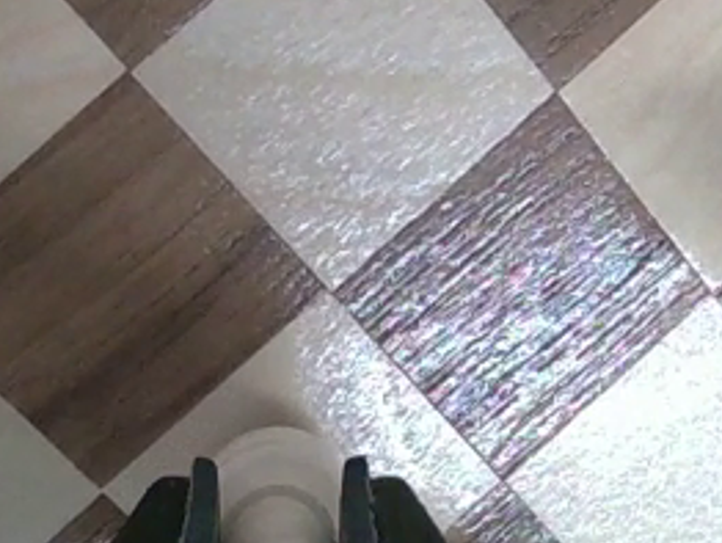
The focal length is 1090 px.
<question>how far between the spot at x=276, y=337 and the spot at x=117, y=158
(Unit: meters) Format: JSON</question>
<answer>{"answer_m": 0.024}</answer>
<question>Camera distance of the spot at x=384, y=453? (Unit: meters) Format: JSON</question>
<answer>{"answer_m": 0.117}</answer>
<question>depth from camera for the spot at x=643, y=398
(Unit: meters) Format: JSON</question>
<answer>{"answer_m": 0.123}</answer>
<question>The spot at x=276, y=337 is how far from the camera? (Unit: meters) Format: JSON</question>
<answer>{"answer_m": 0.110}</answer>
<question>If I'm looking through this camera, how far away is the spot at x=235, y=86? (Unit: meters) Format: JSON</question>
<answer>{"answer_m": 0.102}</answer>
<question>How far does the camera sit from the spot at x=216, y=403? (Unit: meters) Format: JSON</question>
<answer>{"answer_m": 0.110}</answer>
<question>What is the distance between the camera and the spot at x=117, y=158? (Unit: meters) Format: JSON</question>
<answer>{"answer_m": 0.101}</answer>
